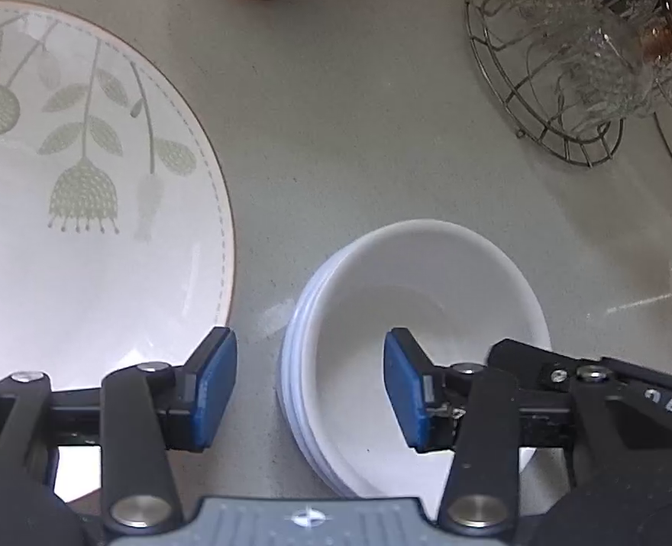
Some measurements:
For the log: distance between the point at <470, 317> and the point at <100, 240> in cm? Tell me briefly.

~15.0 cm

Are the camera and the point at <100, 240> separated by more than 10 cm?

Yes.

distance from camera to the point at <264, 510> in cm? Tell me briefly.

The point at <264, 510> sits about 6.4 cm away.

From where the camera stands, is the point at <320, 167> or the point at <411, 386> closer? Tell me briefly.

Looks like the point at <411, 386>.

distance camera the point at <95, 297>
[cm] Tell me briefly.

It's about 20.7 cm away.

Say the depth of the point at <470, 317>. [cm] Tell me briefly.

Around 23.1 cm.

